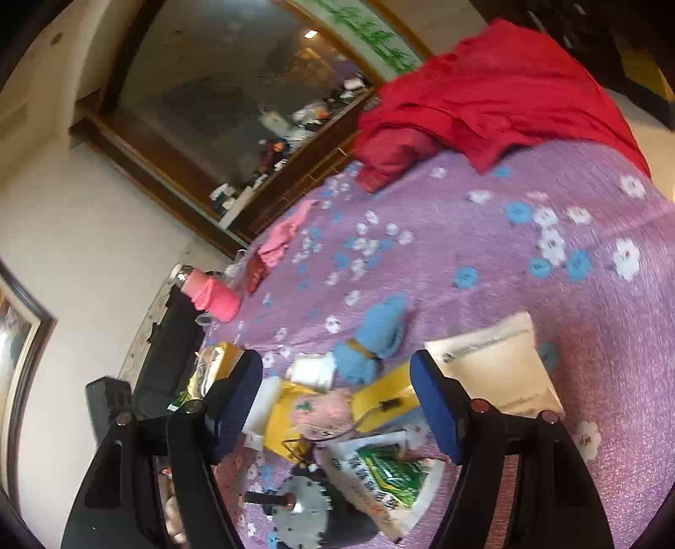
Please tell me the depth of the surface at column 503, row 186 as seen from the camera.
(A) 0.405 m
(B) 0.108 m
(C) 0.210 m
(D) 0.784 m
C
does the surface at column 414, row 94 exceed 0.2 m in distance from the camera
(A) No
(B) Yes
B
Estimate how far from the lens the surface at column 537, row 159 is.
(A) 0.691 m
(B) 0.185 m
(C) 0.096 m
(D) 0.357 m
B
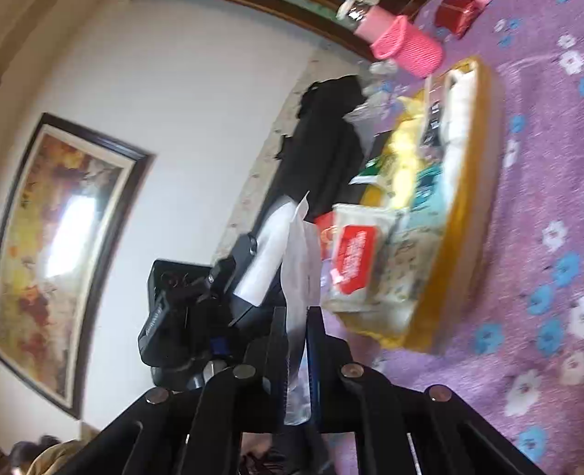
Please tell me the depth of the surface at column 308, row 88 as seen from the camera.
(A) 3.034 m
(B) 6.232 m
(C) 1.477 m
C
does the surface at column 115, row 136 exceed 0.7 m in distance from the camera
(A) Yes
(B) No
A
Estimate how far from the lens the surface at column 475, row 164 is.
(A) 0.179 m
(B) 0.265 m
A
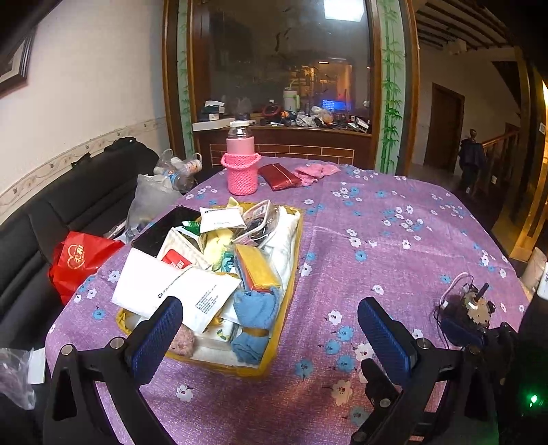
Please tell me the depth of the surface at column 335, row 361 as seen from the camera.
(A) 0.189 m
(B) 0.051 m
(C) 0.098 m
A
does the surface at column 243, row 55 exceed 3 m in distance from the camera
(A) No
(B) Yes
A
Estimate how far from the lens the surface at column 186, row 66 is.
(A) 1.114 m
(B) 2.192 m
A
